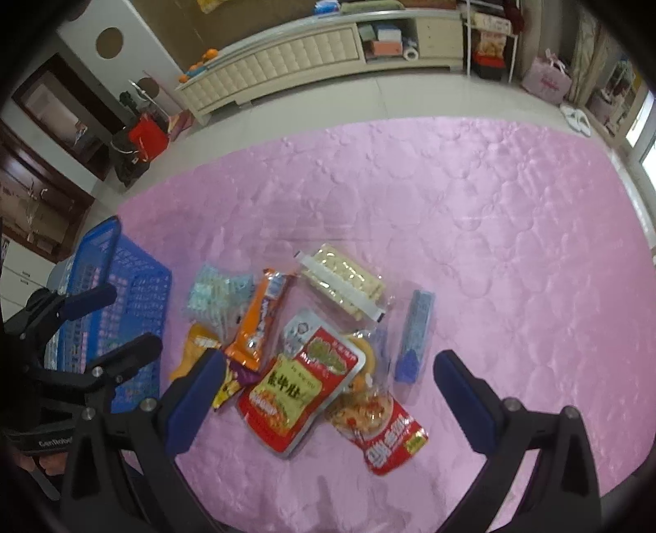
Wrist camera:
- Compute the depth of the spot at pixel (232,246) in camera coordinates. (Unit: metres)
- 0.297 metres
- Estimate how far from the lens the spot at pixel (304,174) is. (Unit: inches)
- 12.0 inches
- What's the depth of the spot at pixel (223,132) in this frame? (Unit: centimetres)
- 119.7 centimetres
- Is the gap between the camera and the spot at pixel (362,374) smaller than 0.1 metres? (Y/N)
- N
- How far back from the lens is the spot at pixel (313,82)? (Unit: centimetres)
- 113.1 centimetres
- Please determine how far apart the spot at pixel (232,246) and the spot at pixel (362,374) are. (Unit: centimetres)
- 21.8 centimetres
